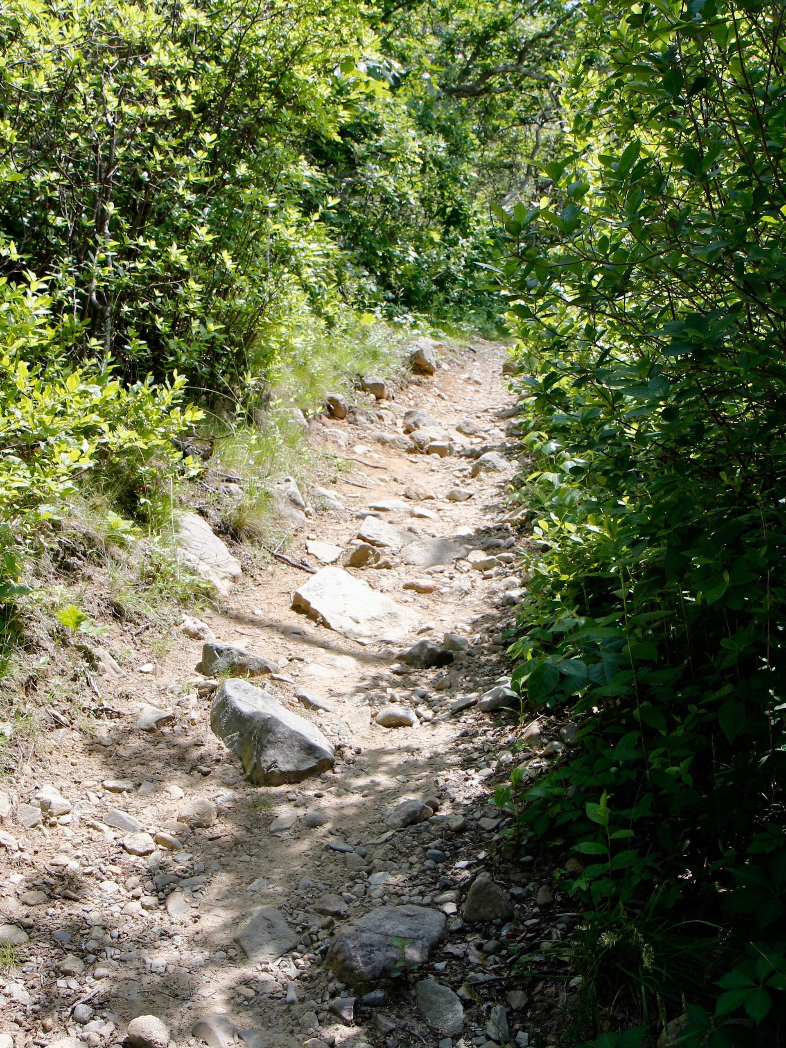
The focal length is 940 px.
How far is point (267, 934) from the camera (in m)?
3.043
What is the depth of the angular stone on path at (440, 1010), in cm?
269.5
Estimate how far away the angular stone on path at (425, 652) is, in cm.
485.5
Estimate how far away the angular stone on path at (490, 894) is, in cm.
300.6
